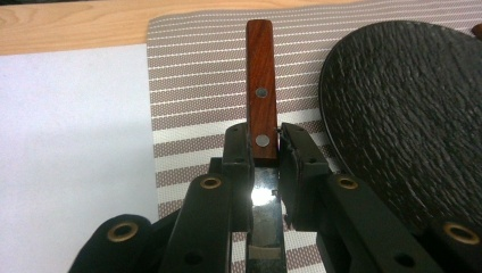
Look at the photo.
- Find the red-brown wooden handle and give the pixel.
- column 259, row 73
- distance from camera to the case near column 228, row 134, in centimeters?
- I can't see the case here.
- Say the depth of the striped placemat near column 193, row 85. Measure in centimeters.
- 21.4 centimetres or so.
